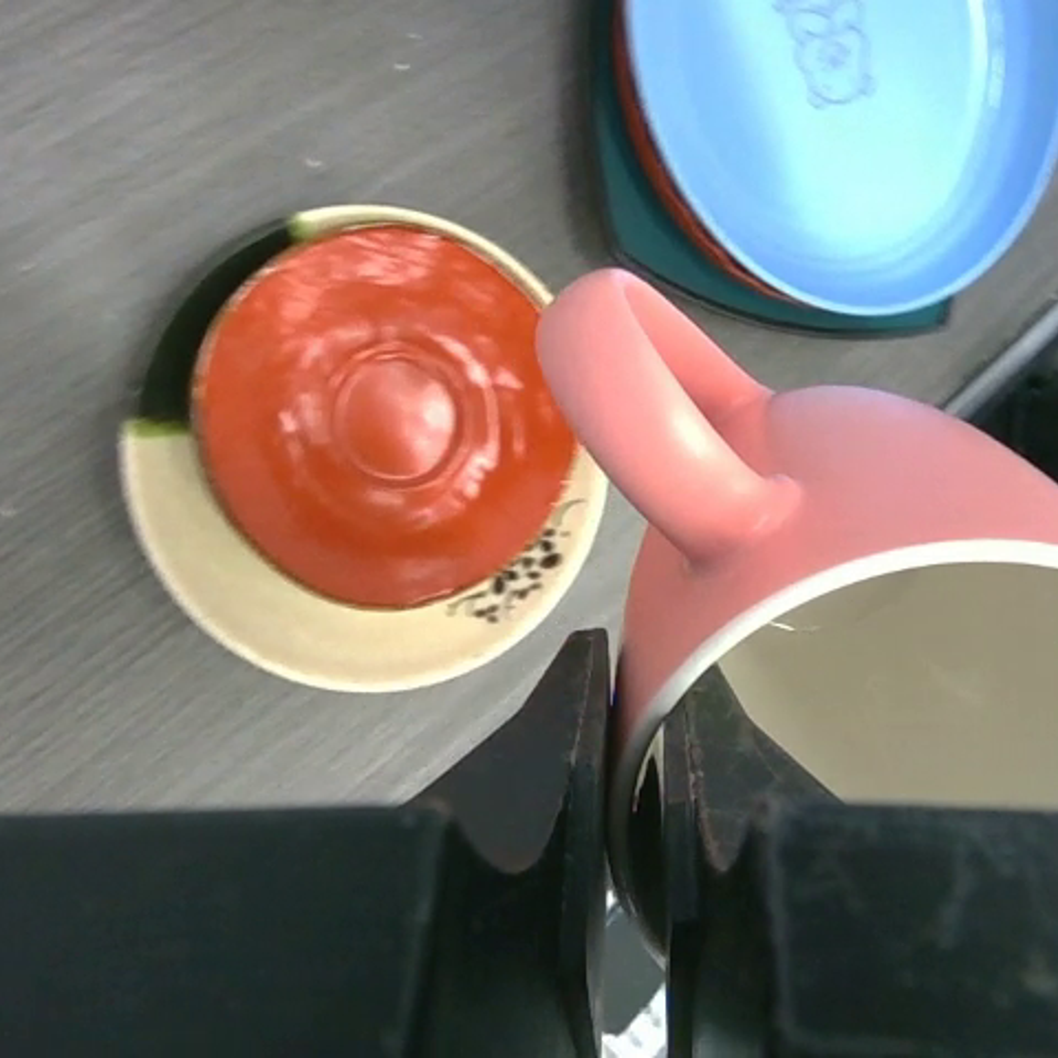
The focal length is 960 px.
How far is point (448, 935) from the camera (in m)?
0.043
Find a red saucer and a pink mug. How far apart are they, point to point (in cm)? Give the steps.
Red saucer: at (378, 424), depth ≈ 29.7 cm
Pink mug: at (942, 633), depth ≈ 16.0 cm
Gap in the image plane ≈ 14.3 cm
Depth gap = 29.7 − 16.0 = 13.7 cm
Distance = √(gap in the image plane² + depth gap²) = √(14.3² + 13.7²) = 19.8 cm
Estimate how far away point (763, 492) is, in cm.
11.5
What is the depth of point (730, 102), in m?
0.341
